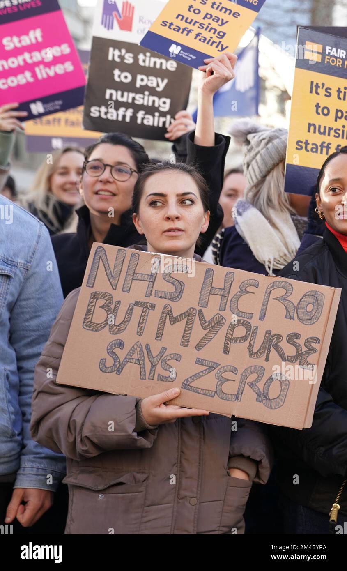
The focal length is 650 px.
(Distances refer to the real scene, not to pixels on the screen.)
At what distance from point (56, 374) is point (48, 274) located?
520 mm

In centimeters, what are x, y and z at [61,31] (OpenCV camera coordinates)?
(-67, -153, 393)

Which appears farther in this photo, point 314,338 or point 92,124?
point 92,124

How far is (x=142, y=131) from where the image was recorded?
3805 mm

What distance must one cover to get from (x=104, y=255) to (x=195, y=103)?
12.8 m

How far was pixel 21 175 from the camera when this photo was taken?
21938mm

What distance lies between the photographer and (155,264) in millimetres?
2244

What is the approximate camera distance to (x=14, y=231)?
252 centimetres

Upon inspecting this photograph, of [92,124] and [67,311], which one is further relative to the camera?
[92,124]

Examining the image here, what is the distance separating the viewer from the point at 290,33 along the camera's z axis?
11523mm

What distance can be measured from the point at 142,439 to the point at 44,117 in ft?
14.6

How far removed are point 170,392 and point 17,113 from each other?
2344mm

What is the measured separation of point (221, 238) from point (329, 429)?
149 cm

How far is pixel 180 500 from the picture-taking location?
2176mm

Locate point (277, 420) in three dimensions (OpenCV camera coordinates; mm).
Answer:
(336, 436, 2109)

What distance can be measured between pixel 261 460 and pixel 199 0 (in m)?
2.15

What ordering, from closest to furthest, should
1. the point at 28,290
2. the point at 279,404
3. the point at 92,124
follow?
the point at 279,404
the point at 28,290
the point at 92,124

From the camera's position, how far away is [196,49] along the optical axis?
306 cm

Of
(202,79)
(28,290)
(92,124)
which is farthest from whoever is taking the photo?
(92,124)

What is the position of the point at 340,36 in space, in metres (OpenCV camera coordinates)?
(0.78, -1.15, 3.03)

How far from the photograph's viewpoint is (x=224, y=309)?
220cm

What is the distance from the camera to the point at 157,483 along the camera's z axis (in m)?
2.18

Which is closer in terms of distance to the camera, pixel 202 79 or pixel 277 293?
pixel 277 293
